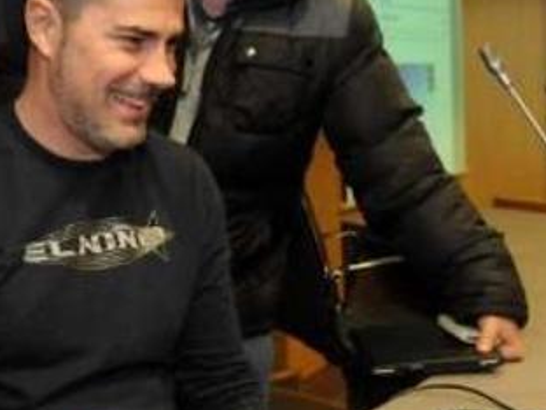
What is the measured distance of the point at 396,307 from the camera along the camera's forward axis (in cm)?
239

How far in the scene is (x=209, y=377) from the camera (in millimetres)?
1824

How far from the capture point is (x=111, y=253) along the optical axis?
5.45 ft

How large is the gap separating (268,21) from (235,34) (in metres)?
0.06

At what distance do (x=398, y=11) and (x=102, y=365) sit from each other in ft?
16.6

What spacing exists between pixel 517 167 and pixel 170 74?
800 cm

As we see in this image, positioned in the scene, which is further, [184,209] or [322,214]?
[322,214]

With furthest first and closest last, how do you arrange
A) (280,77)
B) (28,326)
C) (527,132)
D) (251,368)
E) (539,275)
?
(527,132)
(539,275)
(280,77)
(251,368)
(28,326)

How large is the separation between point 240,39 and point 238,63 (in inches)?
1.7

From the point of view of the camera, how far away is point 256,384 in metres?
1.87

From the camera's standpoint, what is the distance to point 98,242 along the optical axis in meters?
1.66

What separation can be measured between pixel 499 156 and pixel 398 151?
22.8 feet

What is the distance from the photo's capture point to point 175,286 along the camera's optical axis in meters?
1.72

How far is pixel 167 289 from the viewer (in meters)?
1.71

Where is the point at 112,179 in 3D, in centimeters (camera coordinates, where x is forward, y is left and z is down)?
(171, 21, -3)

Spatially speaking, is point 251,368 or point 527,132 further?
point 527,132

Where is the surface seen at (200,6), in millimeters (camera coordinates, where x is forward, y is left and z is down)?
(2282, 129, -353)

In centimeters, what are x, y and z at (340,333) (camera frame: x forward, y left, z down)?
(222, -11, 22)

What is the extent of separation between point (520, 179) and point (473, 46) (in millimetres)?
1330

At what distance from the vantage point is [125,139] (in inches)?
64.9

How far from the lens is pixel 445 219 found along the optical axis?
2.28 meters

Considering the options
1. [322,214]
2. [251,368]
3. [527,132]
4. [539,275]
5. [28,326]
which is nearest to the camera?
[28,326]

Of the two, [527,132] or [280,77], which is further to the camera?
[527,132]
